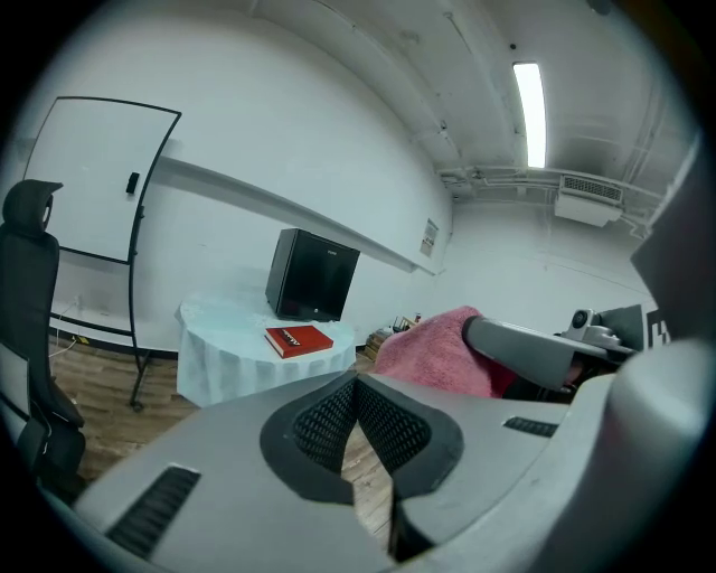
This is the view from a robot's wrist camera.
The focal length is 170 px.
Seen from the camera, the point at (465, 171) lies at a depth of 1.94 m.
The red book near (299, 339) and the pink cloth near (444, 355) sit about 0.62 m from each other.
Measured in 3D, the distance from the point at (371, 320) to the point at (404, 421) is 2.27 m.
